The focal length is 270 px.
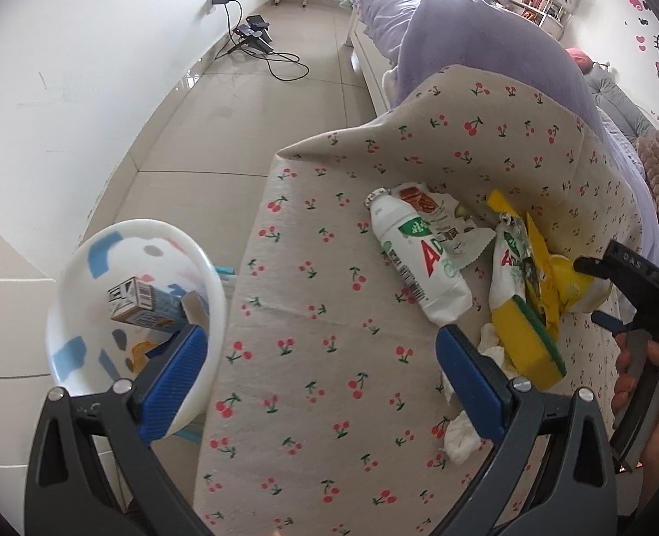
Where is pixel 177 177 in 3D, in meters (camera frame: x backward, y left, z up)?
(-0.599, 0.390, 0.228)

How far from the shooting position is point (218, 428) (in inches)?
5.61

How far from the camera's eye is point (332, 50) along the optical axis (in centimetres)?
113.0

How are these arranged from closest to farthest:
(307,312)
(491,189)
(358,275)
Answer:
(307,312)
(358,275)
(491,189)

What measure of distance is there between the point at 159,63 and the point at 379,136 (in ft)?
2.561

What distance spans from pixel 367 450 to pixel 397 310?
0.353ft

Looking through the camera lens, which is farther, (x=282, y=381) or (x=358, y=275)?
(x=358, y=275)

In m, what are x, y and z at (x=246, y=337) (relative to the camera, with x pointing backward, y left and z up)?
(-0.172, 0.055, -0.046)

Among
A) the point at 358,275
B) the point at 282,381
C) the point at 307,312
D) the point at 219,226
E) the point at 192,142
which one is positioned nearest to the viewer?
the point at 282,381

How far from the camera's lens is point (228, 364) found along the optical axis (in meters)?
0.162

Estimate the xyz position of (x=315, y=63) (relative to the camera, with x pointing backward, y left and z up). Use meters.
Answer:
(-1.011, 0.057, 0.946)

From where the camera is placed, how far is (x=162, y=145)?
2.078 ft

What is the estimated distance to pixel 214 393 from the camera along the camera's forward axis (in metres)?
0.152

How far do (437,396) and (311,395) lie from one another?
96 millimetres

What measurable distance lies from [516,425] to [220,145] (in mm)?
815

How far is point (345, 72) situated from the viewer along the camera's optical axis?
1007 mm

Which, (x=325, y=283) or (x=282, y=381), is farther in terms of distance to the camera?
(x=325, y=283)

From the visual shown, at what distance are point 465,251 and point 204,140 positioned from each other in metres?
0.743

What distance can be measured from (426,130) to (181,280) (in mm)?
296

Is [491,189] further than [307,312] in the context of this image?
Yes

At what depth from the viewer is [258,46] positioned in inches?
36.83

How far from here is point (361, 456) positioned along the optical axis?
153 millimetres

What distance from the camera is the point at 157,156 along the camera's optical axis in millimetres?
614
